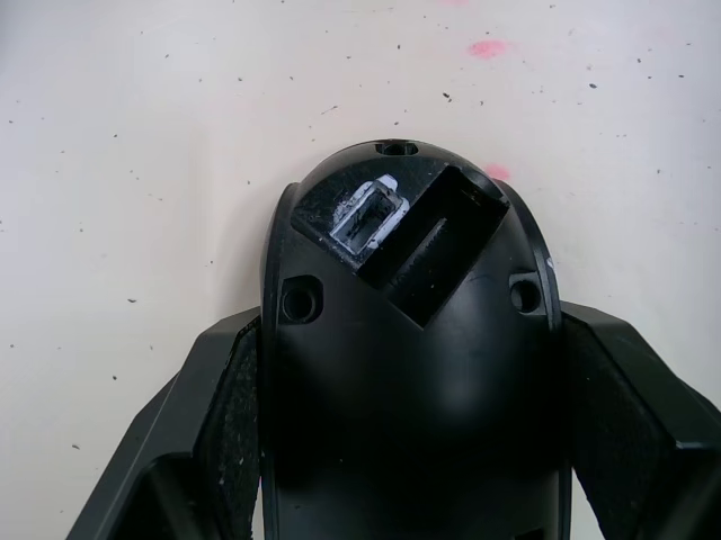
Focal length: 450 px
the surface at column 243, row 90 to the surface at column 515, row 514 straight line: 4.4 inches
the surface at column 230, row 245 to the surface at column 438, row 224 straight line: 2.0 inches
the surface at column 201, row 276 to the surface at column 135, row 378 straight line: 1.1 inches
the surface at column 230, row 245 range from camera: 4.2 inches
